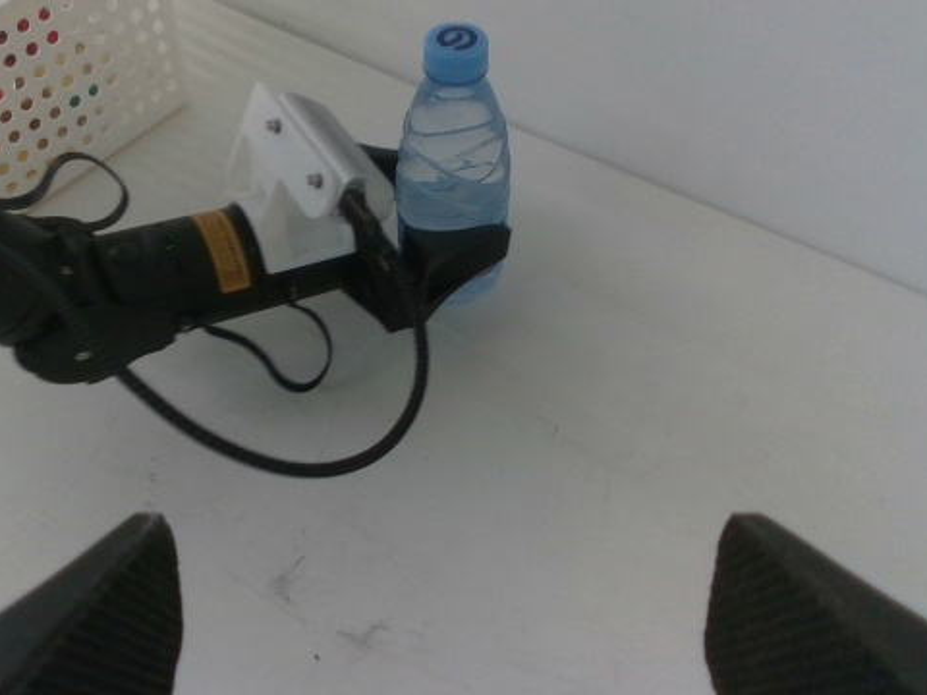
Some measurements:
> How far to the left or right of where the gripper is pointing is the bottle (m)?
0.019 m to the right.
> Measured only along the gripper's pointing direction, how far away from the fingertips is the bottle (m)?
~0.352 m.
